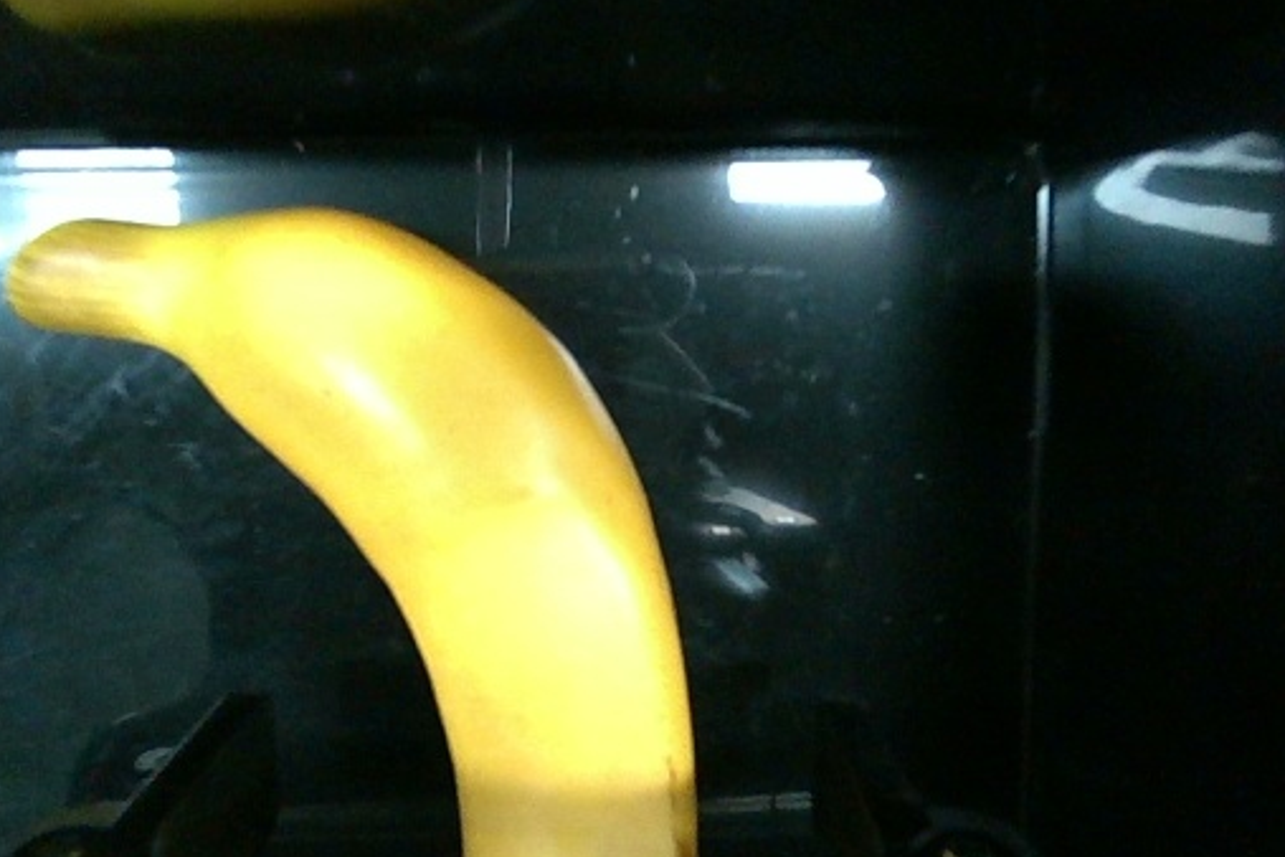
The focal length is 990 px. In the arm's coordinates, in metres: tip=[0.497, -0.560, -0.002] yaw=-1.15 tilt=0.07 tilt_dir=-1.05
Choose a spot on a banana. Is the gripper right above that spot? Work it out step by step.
Banana: pixel (386, 371)
Spot straight below the gripper: (544, 767)
Offset right in the picture ≈ -0.017 m
Offset up in the picture ≈ 0.069 m
Picture right, in the arm's axes = (cos(yaw), sin(yaw)) = (cos(-1.15), sin(-1.15)) = (0.408, -0.913)
Picture up, in the arm's axes = (-sin(yaw), cos(yaw)) = (0.913, 0.408)
Move = offset right × picture right + offset up × picture up = -0.017 × (0.408, -0.913) + 0.069 × (0.913, 0.408) = (0.056, 0.044) m
New position = tip + move = (0.497, -0.560) + (0.056, 0.044) = (0.553, -0.516) m
Length of the move = √(0.056² + 0.044²) = 0.071 m
Lined up (within 0.02 m)? 0.071 ≥ 0.02, so no
